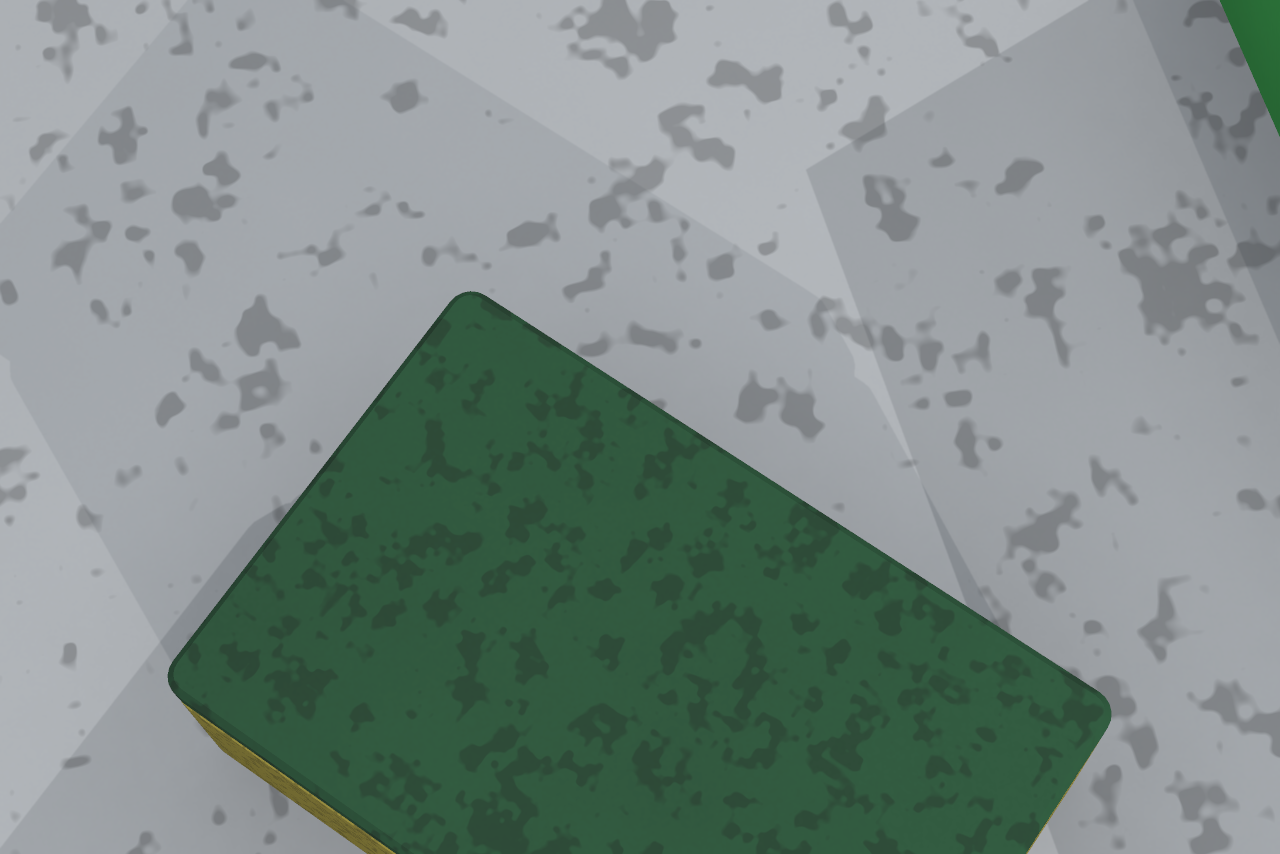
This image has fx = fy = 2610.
**How far back from the lens is the sponge at (610, 641), in centimeters? Just the number.**
35.5

**Give me the depth of the spot at (599, 705). [centimeters] Just the number.**
35.2

**Find the distance between the spot at (613, 541) and the camera. [centimeters] Just the number.**
36.0

**depth from camera for the spot at (867, 734)
[centimeters] Just the number.**
35.0

**For this image, determine the depth of the spot at (820, 617). [centimeters] Just the number.**
35.5

**What is the distance between the camera and the spot at (241, 706), in centimeters? Just the number.**
35.4

**How much farther off is the spot at (1081, 341) than the spot at (333, 800), in centimeters? Just the number.**
5.9

